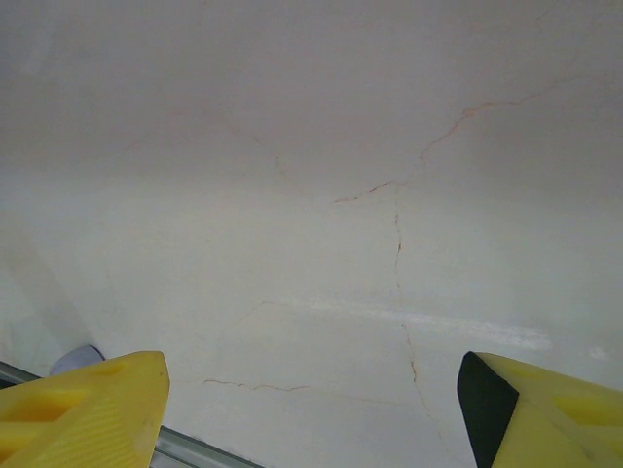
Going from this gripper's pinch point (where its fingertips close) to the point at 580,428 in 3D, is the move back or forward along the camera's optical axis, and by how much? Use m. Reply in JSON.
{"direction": "back", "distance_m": 0.035}

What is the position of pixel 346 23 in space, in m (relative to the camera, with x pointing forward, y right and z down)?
(0.194, 0.019, -0.107)

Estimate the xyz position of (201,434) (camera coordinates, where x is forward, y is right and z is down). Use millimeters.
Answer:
(326, -93, 172)

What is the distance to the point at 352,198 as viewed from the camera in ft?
0.706

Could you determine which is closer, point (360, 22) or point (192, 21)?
point (360, 22)

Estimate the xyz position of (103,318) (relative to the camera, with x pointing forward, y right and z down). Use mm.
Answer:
(346, -188, 77)

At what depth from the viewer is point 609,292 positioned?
17.3 centimetres

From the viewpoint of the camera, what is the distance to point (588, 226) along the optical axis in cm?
17.1

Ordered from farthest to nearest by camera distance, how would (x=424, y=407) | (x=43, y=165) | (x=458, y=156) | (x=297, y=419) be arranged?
(x=43, y=165) > (x=297, y=419) > (x=424, y=407) > (x=458, y=156)

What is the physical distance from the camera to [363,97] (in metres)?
0.200

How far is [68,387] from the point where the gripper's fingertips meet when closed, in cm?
5.2

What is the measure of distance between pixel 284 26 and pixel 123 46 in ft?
0.413

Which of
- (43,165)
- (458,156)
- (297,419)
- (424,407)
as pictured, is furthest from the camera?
(43,165)

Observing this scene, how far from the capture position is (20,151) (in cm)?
33.8

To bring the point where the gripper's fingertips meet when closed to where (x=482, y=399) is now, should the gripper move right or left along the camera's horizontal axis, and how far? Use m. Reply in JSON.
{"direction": "right", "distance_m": 0.036}

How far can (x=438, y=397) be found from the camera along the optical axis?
0.222 meters

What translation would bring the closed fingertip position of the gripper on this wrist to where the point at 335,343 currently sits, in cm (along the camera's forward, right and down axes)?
(15.0, 1.5, 3.6)

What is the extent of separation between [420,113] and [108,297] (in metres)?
0.297

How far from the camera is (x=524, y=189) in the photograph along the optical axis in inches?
7.01

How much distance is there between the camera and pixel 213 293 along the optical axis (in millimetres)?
279

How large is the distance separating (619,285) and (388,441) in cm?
16.0

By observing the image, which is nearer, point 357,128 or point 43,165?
point 357,128

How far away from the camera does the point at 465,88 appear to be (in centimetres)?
17.8

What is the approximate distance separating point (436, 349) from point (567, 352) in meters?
0.063

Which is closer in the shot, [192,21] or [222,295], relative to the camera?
[192,21]

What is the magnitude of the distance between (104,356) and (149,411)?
32.8 centimetres

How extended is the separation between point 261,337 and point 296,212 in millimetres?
97
